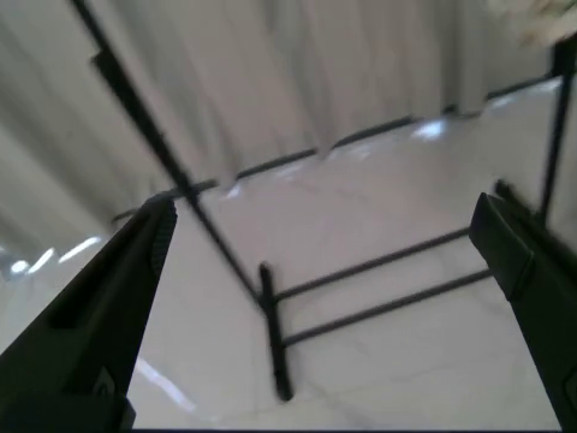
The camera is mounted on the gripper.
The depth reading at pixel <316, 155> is 1.49 m.
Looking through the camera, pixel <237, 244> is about 1.30 m away.
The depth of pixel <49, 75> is 1.27 m.
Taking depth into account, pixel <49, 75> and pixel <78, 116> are 0.15 m apart.
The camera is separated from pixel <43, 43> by 1.21 m.
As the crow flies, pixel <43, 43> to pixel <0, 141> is 0.34 m.
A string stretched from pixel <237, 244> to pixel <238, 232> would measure 0.06 m.
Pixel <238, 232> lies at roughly 1.34 m from the camera.
